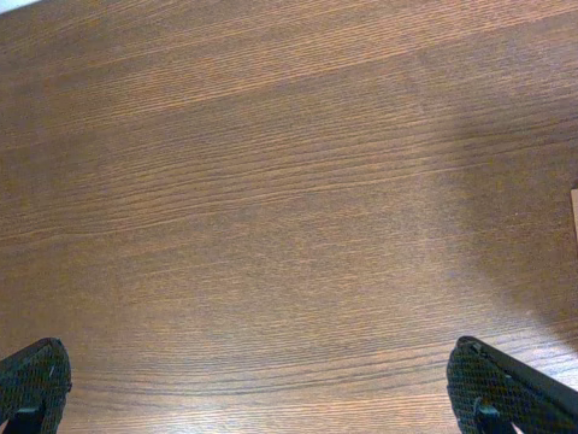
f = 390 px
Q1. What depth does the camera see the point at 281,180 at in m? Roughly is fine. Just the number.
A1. 0.34

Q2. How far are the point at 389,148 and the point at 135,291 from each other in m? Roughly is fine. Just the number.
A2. 0.26

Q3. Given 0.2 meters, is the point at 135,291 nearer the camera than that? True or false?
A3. False

